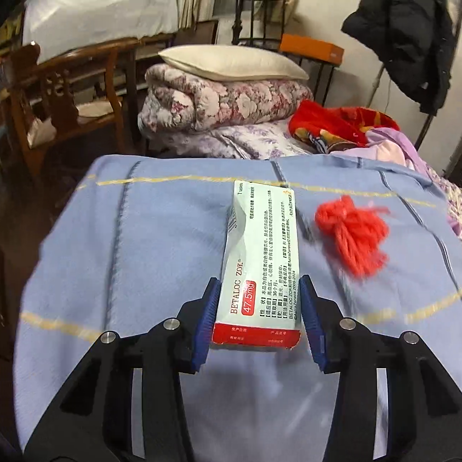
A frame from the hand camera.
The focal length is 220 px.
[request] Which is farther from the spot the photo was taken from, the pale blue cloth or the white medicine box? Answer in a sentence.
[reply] Between the pale blue cloth and the white medicine box, the object deeper in the scene is the pale blue cloth.
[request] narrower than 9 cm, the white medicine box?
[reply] yes
